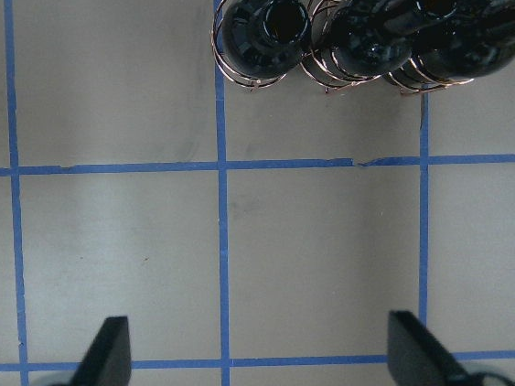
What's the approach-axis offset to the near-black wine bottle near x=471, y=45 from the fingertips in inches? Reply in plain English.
Around 6.9 inches to go.
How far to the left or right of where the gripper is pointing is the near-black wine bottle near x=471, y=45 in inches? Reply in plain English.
Just about 6.9 inches to the right.
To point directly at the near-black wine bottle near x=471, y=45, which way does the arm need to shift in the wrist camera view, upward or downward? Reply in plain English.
Up in the wrist-cam view.
